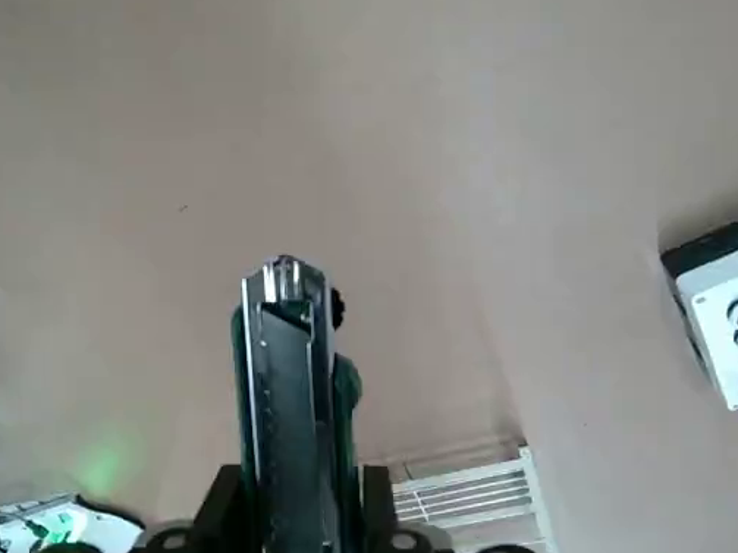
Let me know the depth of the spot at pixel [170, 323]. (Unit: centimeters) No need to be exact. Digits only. 57
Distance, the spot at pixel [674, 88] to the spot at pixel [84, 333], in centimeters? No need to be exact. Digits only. 58
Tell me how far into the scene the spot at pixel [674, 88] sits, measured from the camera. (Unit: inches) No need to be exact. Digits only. 18
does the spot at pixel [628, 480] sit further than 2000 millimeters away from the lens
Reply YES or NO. NO
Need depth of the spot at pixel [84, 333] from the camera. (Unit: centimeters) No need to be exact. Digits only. 58
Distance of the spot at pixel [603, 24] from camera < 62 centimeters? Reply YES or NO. YES
